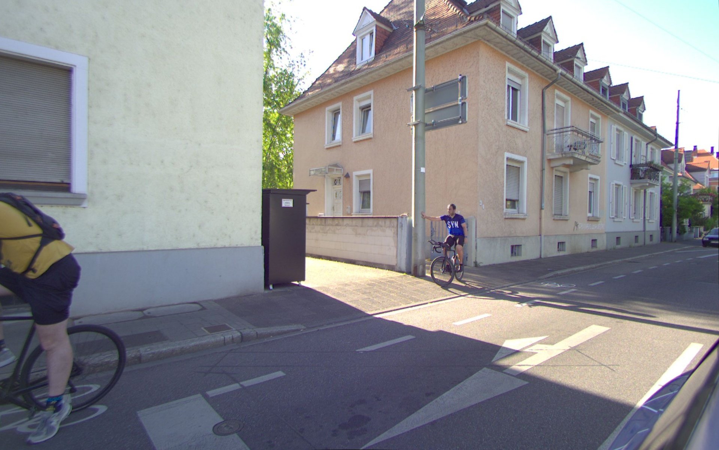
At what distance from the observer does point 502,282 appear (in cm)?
939

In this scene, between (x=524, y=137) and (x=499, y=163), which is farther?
(x=524, y=137)

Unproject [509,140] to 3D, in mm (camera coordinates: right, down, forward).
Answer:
(5535, -2764, 13331)

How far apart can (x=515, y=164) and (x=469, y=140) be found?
2.88 meters

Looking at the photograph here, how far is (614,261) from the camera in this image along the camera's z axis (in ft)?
47.8

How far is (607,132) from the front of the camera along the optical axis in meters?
20.0

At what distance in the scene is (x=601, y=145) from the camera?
1966cm

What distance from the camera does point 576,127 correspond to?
14743 millimetres

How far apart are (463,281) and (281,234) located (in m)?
4.68

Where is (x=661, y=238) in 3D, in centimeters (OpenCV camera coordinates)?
(2316, 130, 2804)

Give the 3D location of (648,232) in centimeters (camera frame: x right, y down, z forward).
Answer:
(2027, 77, 2562)

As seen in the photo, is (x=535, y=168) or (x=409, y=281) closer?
(x=409, y=281)

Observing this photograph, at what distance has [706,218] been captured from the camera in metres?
42.9

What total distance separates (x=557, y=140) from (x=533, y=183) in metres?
2.77

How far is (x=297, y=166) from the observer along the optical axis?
20.7 m

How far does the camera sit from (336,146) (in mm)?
17894

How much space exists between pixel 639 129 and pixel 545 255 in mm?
15613

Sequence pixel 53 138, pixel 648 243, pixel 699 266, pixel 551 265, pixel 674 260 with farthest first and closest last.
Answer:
1. pixel 648 243
2. pixel 674 260
3. pixel 699 266
4. pixel 551 265
5. pixel 53 138

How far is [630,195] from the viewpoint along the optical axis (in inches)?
897

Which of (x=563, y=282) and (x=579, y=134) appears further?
(x=579, y=134)

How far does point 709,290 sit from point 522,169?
7.00 meters

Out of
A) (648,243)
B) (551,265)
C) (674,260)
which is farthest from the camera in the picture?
(648,243)

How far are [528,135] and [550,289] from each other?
25.5ft
